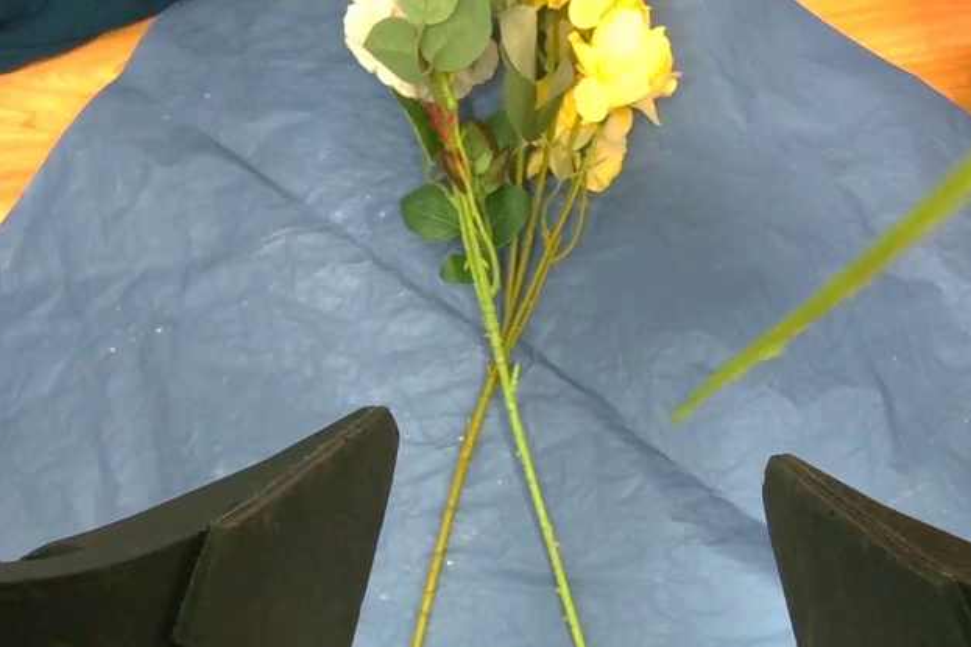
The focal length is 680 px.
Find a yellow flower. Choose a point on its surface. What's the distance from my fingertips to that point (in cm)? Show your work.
Where the fingertips would meet: at (568, 464), depth ≈ 14.9 cm
Yellow flower: at (625, 60), depth ≈ 32.9 cm
Forward = object depth − fingertip depth = 32.9 − 14.9 = 18.0 cm
Right of the fingertips ≈ 2.7 cm
Down from the fingertips ≈ -17.6 cm
Distance = √(forward² + right² + down²) = √(18.0² + 2.7² + (-17.6)²) = 25.3 cm
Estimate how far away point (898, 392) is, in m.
0.376
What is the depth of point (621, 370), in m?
0.384
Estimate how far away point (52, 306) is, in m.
0.373
